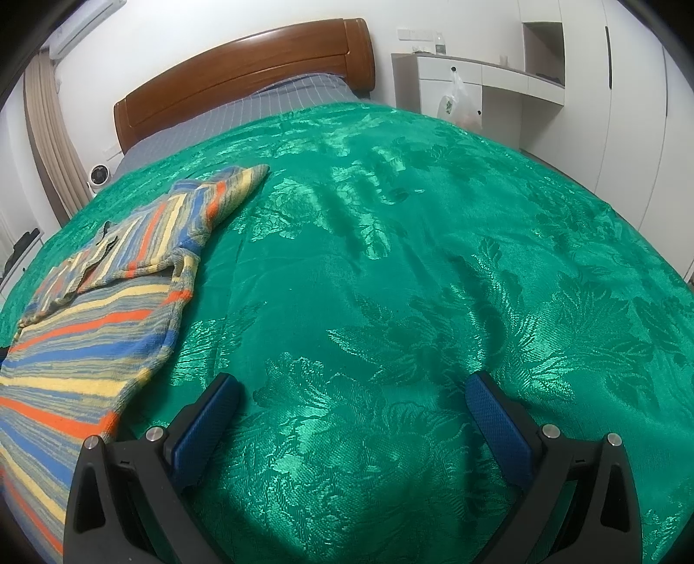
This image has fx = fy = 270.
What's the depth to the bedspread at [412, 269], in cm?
About 12.9 cm.
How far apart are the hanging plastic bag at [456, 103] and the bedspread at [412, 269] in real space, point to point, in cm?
Roughly 146.1 cm.
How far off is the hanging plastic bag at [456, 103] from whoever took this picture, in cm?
Roughly 104.7 cm from the viewpoint.
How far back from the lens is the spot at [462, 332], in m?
0.102 m, roughly.
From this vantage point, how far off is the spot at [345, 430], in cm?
It's about 8.1 cm away.
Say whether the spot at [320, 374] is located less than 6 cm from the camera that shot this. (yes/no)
no
